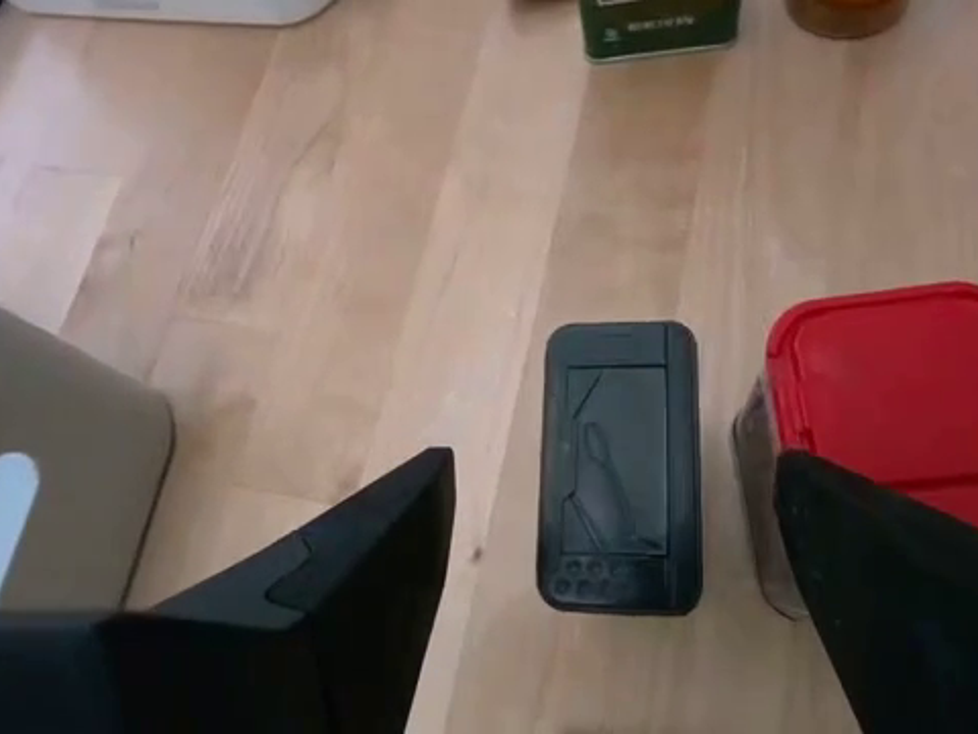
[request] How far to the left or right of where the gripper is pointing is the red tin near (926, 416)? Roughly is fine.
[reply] 6cm right.
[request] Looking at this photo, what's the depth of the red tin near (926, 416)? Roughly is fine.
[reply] 12cm.
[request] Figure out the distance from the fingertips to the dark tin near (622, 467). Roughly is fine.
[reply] 2cm.
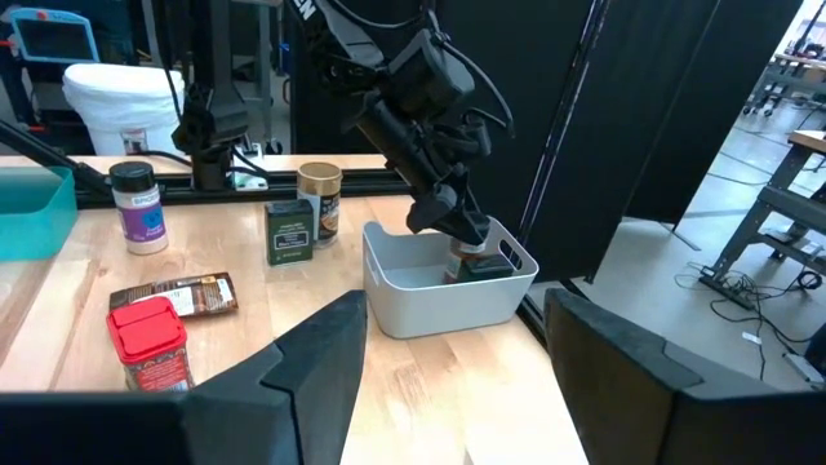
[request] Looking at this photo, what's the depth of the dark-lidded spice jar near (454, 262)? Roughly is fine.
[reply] 52cm.
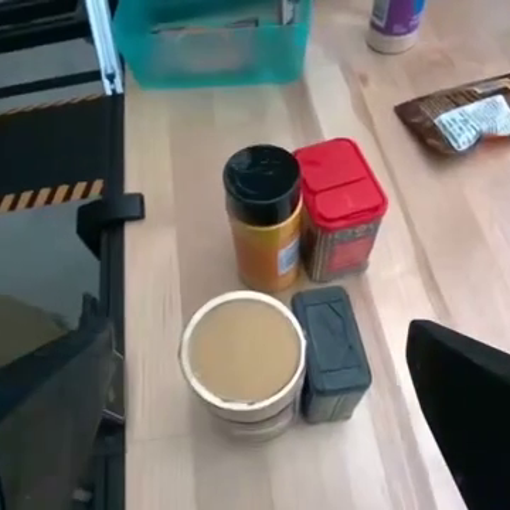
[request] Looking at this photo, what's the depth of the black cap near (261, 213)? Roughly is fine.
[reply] 26cm.
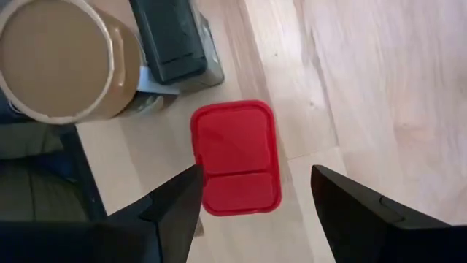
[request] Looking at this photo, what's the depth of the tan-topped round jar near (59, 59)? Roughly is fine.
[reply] 10cm.
